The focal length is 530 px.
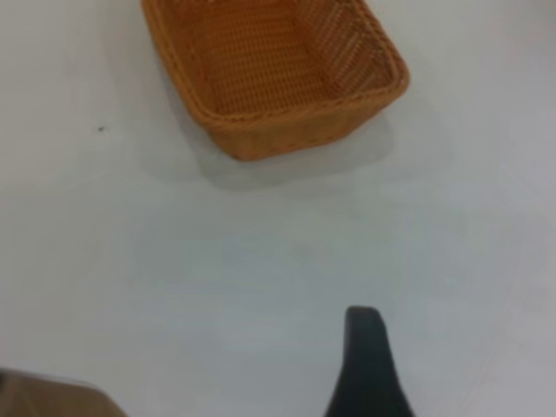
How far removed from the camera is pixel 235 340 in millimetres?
421

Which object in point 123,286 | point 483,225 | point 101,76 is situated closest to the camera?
point 123,286

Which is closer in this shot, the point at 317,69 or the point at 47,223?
the point at 47,223

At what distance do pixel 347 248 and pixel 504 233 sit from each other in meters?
0.145

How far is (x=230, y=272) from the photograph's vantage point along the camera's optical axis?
450mm

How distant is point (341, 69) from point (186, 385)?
0.331 m

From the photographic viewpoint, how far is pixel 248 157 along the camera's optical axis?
0.484 m

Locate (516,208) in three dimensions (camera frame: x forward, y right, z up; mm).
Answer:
(497, 226, 3)

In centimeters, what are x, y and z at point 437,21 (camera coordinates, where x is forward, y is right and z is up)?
(61.9, 19.0, 22.2)

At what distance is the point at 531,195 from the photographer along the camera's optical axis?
0.505m

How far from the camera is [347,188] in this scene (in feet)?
1.637

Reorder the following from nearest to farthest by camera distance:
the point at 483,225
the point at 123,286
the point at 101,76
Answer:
the point at 123,286
the point at 483,225
the point at 101,76

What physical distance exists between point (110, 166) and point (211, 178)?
94mm

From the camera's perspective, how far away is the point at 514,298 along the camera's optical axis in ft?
1.484

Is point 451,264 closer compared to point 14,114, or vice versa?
point 451,264

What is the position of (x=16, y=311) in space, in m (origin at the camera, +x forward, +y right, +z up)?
(0.424, -0.205, -0.079)

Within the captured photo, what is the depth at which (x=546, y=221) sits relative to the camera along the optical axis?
49.2 cm

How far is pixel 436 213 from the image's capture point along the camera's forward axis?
19.29 inches

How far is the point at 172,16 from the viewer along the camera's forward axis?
1.789 feet

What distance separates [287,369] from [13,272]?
239 mm

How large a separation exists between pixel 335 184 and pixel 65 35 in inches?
13.20

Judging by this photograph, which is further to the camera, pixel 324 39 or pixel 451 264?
pixel 324 39

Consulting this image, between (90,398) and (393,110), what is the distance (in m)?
0.387
